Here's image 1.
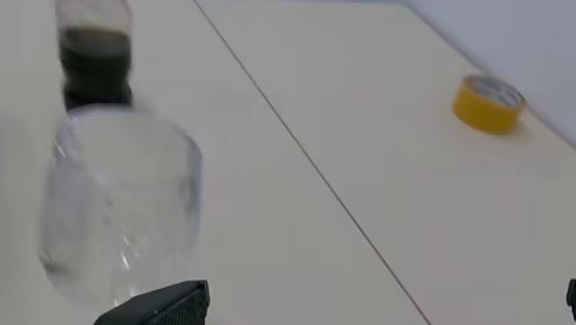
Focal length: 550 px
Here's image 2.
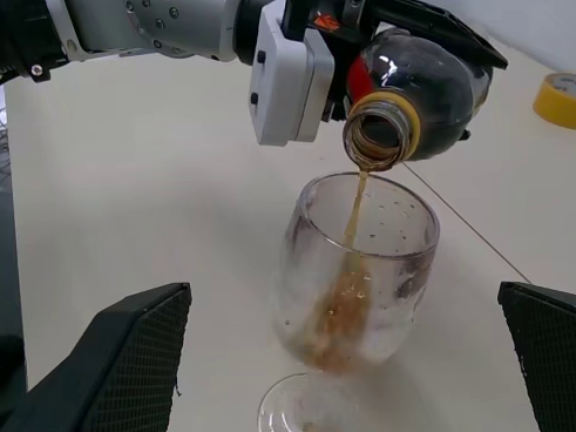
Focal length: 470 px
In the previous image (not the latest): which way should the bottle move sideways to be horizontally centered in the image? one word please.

right

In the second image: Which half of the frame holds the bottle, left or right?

right

